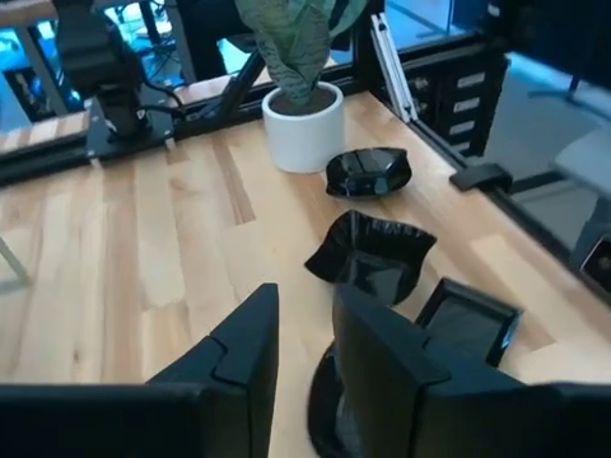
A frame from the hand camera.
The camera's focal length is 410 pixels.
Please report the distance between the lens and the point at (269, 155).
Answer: About 53.7 cm.
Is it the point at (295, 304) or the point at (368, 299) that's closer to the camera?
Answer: I'd say the point at (368, 299).
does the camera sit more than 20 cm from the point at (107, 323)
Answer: Yes.
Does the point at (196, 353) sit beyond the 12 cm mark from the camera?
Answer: No.
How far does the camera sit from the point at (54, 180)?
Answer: About 54.3 cm from the camera.
